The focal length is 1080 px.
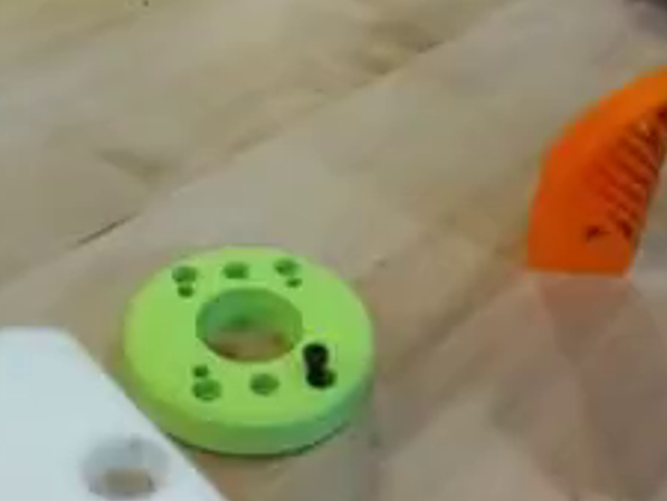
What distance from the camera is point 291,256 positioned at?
0.41 meters

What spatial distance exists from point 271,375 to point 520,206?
0.552ft

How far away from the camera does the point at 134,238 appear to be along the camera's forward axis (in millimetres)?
442

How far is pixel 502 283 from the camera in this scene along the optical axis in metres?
0.44

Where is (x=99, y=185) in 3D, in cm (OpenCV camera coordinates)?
(-10.3, -2.9, 46.9)

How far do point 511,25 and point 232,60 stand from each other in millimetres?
165

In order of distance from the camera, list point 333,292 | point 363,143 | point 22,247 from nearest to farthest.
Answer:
point 333,292 → point 22,247 → point 363,143

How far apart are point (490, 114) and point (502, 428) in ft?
0.67

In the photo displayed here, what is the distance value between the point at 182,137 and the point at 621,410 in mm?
231

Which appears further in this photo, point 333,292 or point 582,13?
point 582,13

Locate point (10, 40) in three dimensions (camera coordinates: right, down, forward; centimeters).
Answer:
(-17.1, -11.2, 55.8)

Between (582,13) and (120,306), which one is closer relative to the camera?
(120,306)

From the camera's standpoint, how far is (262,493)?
1.148ft

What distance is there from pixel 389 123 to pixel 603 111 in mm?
133

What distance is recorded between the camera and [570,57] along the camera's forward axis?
0.59m

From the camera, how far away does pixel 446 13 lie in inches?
24.31

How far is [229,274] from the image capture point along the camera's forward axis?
0.41m

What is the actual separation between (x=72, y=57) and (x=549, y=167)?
10.24 inches

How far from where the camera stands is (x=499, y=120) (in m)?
0.54

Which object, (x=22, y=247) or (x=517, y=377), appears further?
(x=22, y=247)

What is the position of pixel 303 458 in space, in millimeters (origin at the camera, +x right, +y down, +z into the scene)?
(-10, 69, 363)

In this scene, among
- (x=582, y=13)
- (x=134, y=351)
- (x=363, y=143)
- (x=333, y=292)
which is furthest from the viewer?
(x=582, y=13)

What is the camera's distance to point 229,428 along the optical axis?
1.145 feet
